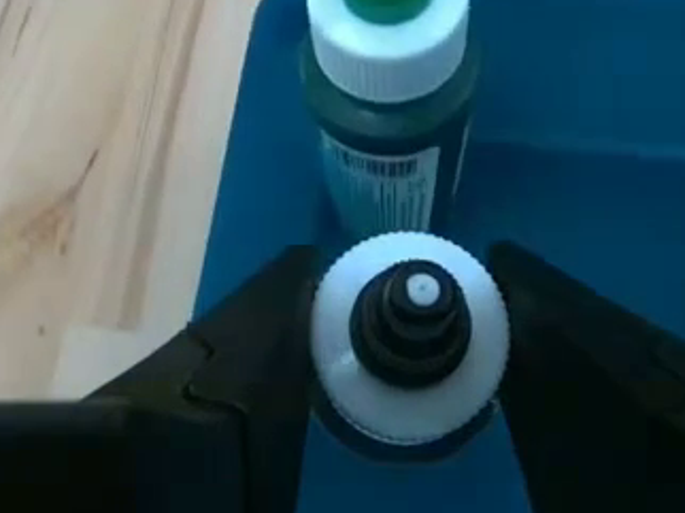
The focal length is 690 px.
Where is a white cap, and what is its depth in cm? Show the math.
Position in the image: (345, 343)
Edge pixels: (410, 233), (410, 443)
Size in pixels = 443 - 233 = 210 px
Real size: about 2.7 cm
Distance = focal length * real size / size in pixels = 690 * 2.7 / 210 = 8.9 cm
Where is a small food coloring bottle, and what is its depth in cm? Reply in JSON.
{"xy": [409, 333], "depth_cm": 8.3}
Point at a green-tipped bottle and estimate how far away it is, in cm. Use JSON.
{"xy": [386, 45], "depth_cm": 10.8}
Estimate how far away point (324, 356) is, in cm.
8.7
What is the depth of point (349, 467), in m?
0.173
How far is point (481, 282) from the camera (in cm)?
9.0
